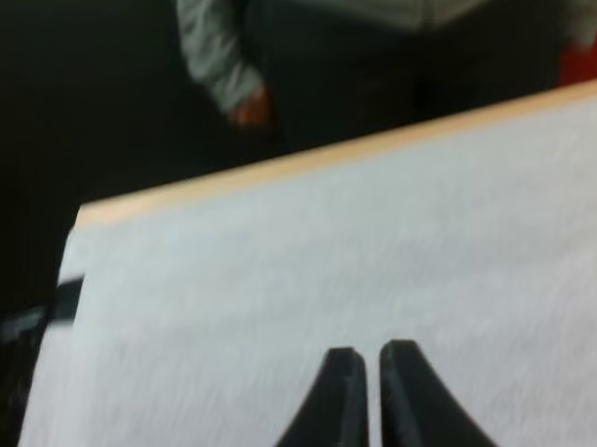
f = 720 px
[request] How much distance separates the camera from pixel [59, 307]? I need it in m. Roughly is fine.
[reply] 0.70 m
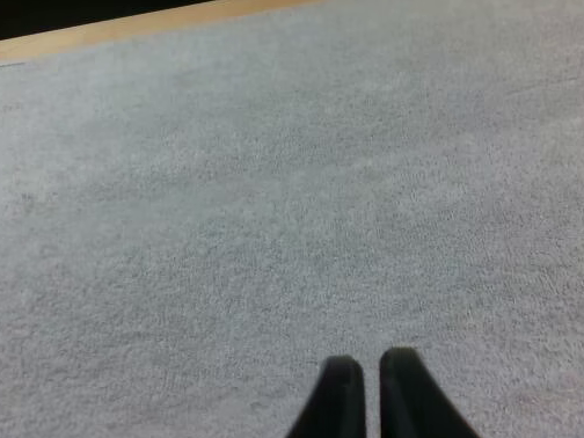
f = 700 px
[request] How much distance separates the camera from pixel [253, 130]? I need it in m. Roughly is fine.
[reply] 0.46 m
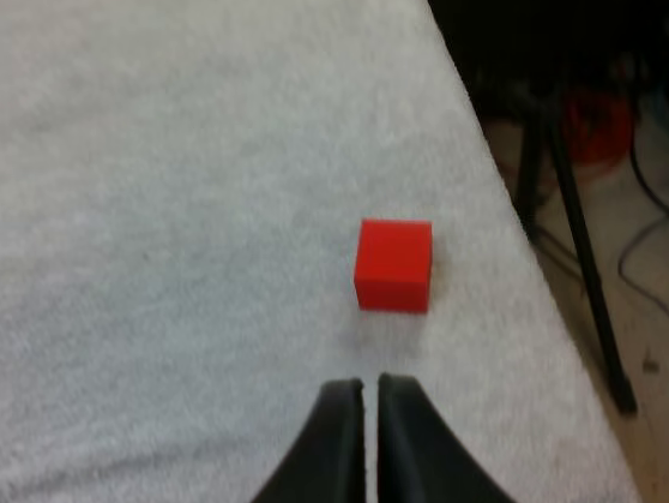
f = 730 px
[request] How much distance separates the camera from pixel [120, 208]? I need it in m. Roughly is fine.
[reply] 0.48 m
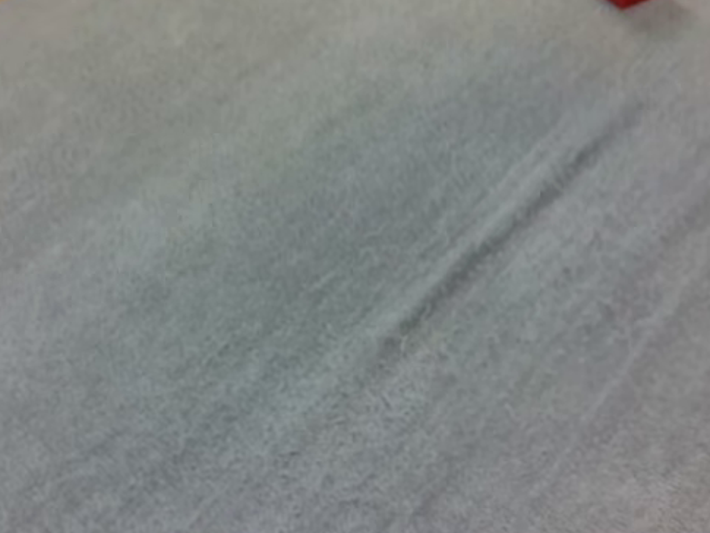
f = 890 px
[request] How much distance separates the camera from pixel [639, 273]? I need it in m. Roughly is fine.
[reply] 0.41 m
